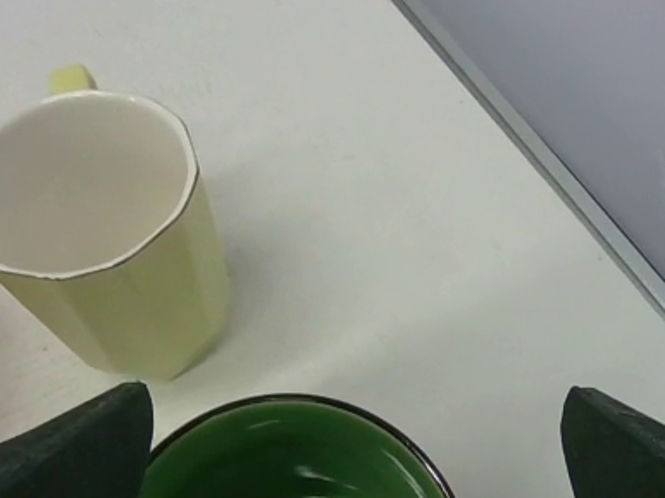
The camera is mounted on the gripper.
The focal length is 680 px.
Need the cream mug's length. around 0.117 m
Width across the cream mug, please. around 0.080 m
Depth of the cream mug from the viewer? around 0.277 m
